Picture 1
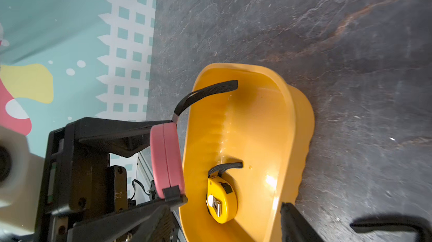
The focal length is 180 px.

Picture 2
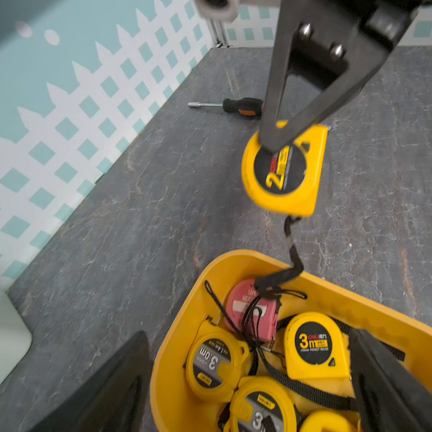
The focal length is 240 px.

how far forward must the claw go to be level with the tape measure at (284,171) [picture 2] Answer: Around 3.5 inches to go.
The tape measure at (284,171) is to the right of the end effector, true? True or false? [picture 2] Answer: true
